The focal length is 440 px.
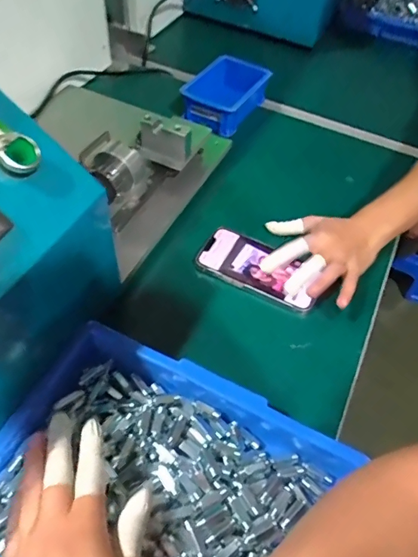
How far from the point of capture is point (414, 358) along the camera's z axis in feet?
4.668

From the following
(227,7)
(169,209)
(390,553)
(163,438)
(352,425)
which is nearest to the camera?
(390,553)

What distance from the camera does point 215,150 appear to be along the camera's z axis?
64.1cm

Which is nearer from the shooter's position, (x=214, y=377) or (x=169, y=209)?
(x=214, y=377)

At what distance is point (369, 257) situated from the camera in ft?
1.727

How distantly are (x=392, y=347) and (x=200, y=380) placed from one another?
3.955ft

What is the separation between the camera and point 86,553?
284mm

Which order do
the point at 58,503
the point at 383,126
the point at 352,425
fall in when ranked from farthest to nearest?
the point at 352,425 > the point at 383,126 > the point at 58,503

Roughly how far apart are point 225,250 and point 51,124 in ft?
1.414

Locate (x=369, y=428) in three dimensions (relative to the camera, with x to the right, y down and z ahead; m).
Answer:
(0.535, 0.499, 1.462)

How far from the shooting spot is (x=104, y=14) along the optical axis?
73.0cm

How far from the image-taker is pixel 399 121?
1044 millimetres

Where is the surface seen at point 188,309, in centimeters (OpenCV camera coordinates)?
(-2.4, 3.6, 50.7)

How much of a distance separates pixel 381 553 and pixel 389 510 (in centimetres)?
2.7

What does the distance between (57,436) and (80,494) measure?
5.4 centimetres

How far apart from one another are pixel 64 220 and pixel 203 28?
768 mm

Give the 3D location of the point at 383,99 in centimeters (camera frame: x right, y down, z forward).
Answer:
(42.6, -43.8, 107.7)

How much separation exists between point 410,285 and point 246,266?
1078 mm

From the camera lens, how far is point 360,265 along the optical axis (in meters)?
0.507

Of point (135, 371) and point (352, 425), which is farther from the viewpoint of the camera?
point (352, 425)

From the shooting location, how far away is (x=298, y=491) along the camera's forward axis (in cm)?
38.2

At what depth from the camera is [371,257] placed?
52.8cm

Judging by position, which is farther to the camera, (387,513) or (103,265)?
(103,265)
